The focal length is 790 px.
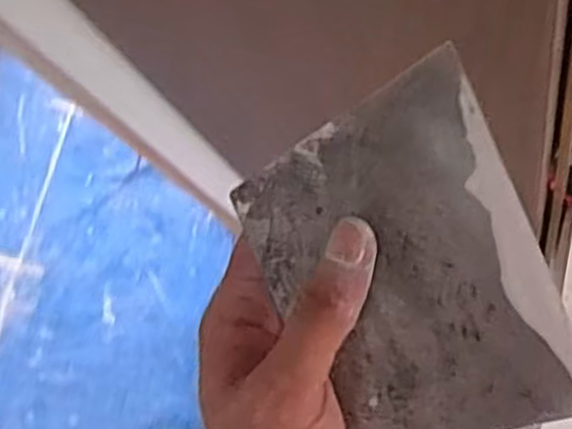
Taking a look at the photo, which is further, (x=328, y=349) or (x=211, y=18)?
(x=211, y=18)

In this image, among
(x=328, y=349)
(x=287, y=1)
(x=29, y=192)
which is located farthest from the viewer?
(x=29, y=192)

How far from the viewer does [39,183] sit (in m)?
2.482

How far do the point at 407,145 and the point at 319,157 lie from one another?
0.108 feet

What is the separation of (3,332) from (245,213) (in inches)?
85.92

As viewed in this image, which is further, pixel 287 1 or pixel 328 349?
pixel 287 1

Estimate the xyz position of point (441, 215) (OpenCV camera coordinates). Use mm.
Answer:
(58, 0, 292)

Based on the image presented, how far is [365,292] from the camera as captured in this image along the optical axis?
0.954ft

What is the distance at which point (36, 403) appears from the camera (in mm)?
2259

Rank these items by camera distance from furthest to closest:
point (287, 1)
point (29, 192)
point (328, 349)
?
point (29, 192), point (287, 1), point (328, 349)

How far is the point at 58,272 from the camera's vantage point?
2345 millimetres

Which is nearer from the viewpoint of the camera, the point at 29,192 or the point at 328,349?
the point at 328,349

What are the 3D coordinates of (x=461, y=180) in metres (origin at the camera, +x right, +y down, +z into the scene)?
(0.065, -0.012, 0.287)

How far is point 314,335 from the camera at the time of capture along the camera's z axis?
282 millimetres

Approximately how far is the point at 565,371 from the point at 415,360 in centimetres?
5.6

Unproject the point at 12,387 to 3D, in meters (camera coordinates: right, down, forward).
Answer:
(-0.663, 0.439, 2.291)

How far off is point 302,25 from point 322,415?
1.643 ft

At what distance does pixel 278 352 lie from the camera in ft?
0.935

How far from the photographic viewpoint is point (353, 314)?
0.289 meters

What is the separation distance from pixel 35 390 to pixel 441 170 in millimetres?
2129

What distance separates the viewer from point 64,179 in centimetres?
241.8

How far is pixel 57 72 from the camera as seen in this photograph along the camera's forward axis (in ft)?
3.171
